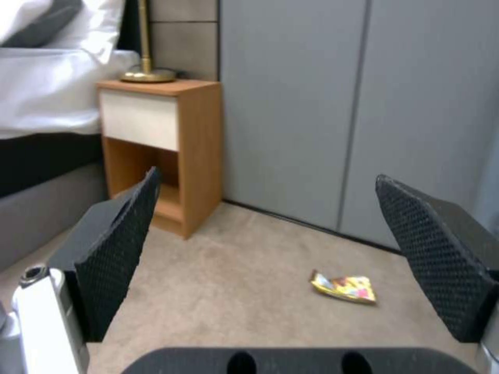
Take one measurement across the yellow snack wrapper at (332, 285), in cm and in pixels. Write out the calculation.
Physical size ~ 19.2 cm
Edge pixels: (310, 283), (372, 291)
Apparent size = sqrt((372 - 310)**2 + (291 - 283)**2) = 63 px
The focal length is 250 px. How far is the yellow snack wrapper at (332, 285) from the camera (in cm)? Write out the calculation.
Depth = focal length * physical size / apparent size = 250 * 19.2 / 63 = 76.2 cm
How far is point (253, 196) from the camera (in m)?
1.20
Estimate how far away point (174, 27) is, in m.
1.15
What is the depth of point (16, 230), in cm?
85.0
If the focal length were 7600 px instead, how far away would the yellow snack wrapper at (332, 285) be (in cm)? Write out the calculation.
Depth = focal length * physical size / apparent size = 7600 * 19.2 / 63 = 2316.2 cm
